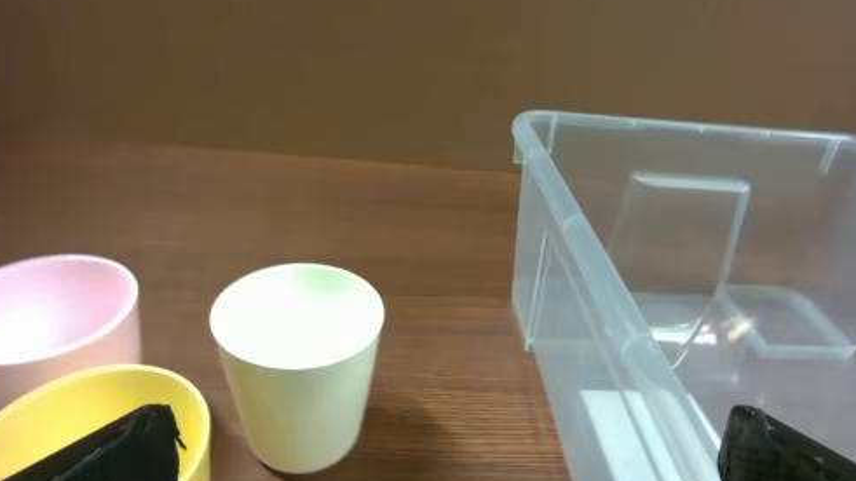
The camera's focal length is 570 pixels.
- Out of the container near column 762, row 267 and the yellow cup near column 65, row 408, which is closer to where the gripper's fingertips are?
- The yellow cup.
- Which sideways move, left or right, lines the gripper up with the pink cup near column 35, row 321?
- Left.
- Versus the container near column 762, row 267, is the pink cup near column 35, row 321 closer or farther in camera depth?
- Closer.
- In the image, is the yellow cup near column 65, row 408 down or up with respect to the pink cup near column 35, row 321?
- Down.
